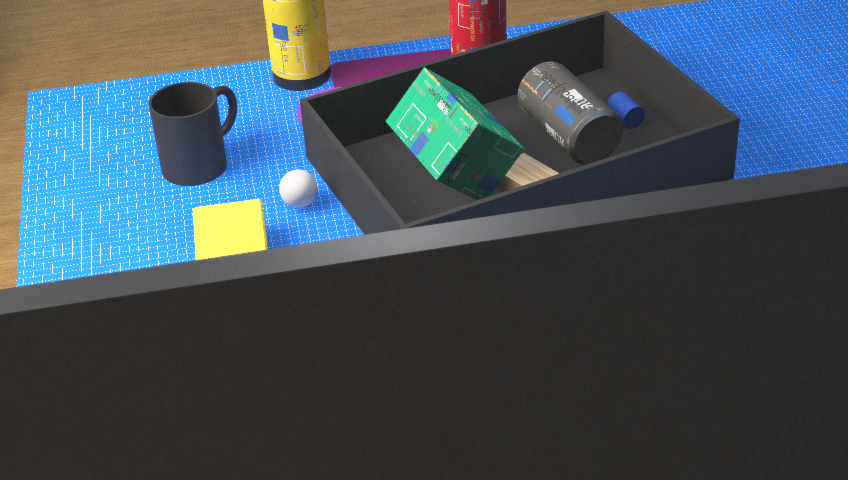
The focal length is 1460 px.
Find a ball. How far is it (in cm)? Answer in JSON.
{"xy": [298, 188], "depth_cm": 150.0}
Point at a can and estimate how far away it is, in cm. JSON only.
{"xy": [570, 113], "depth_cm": 153.1}
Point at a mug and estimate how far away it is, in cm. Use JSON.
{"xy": [193, 135], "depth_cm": 153.0}
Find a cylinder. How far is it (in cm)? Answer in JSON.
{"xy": [626, 109], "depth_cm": 159.4}
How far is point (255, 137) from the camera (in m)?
1.64
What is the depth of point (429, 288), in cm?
75.6
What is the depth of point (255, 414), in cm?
78.7
